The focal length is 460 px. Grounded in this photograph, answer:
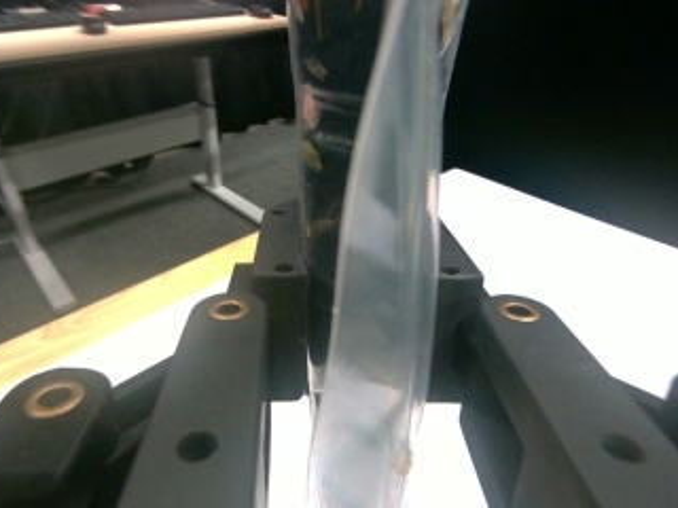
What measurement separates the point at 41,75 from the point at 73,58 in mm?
78

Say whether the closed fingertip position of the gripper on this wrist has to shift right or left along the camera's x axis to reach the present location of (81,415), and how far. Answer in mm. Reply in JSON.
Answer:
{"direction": "left", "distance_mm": 31}

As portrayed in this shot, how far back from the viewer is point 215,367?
0.206 ft

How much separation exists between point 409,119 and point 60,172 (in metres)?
1.798

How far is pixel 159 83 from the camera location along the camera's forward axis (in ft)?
6.509

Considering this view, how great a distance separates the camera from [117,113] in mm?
1885

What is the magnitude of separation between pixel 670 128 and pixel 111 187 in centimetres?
202.8

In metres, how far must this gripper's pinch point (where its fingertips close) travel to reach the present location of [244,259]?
0.423

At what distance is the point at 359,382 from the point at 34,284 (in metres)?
1.722

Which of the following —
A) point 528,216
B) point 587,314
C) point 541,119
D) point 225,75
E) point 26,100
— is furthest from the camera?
point 225,75

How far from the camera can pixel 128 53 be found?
1020mm

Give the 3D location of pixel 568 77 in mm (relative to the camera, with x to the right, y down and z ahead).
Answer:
(325, -251, 665)

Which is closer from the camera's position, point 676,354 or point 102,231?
point 676,354

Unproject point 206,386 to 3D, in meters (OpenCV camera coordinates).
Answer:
(-0.017, 0.017, 0.059)

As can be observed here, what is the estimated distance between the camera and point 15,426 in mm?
53

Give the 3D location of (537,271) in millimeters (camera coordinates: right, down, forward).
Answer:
(216, 20, 515)

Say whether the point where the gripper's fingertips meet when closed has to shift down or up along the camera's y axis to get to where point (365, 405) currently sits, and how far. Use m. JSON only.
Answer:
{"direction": "down", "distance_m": 0.030}

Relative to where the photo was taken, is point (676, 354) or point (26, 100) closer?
point (676, 354)

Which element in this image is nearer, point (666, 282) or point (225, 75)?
point (666, 282)

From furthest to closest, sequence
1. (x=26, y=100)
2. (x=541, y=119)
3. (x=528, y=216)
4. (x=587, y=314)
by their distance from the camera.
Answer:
1. (x=26, y=100)
2. (x=541, y=119)
3. (x=528, y=216)
4. (x=587, y=314)

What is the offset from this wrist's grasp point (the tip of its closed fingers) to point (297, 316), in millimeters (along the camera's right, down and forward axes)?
(-7, 16, -21)

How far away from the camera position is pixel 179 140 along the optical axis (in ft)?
6.001

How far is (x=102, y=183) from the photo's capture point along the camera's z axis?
80.59 inches

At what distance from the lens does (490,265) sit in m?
0.517

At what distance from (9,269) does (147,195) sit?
24.42 inches

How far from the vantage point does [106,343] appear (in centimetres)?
39.1

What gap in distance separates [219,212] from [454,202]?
139.9cm
